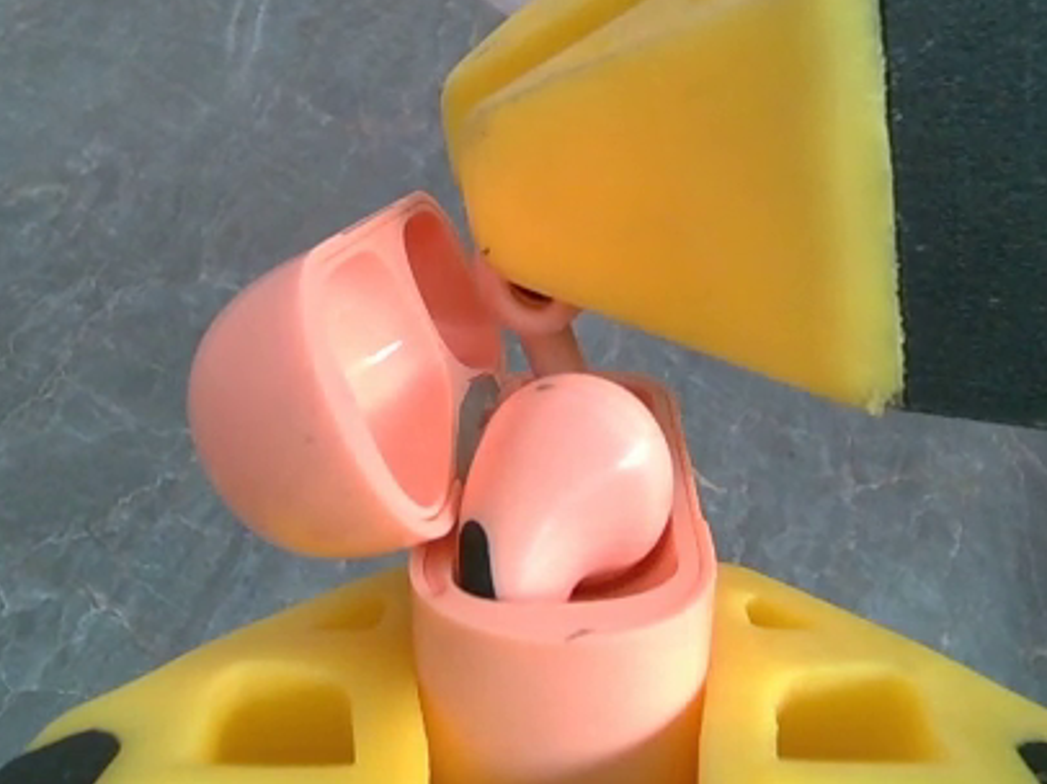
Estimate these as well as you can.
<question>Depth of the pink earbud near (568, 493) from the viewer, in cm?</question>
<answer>6.7 cm</answer>
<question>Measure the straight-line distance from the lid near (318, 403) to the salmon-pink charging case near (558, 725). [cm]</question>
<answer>2.5 cm</answer>
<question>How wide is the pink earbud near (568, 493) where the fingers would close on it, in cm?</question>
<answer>1.4 cm</answer>
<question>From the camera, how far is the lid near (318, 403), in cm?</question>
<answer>5.9 cm</answer>
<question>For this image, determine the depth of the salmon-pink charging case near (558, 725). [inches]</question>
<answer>2.5 in</answer>
